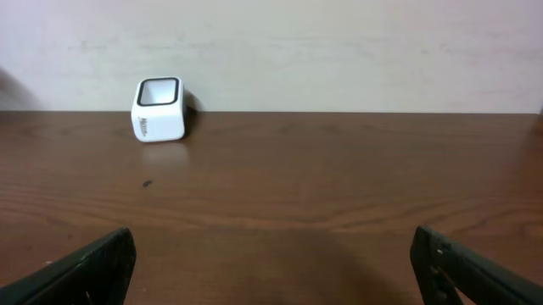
**Question:** What is the fingertip distance to the scanner?
[A] 9 inches [B] 18 inches [C] 73 inches [D] 36 inches
**Answer:** B

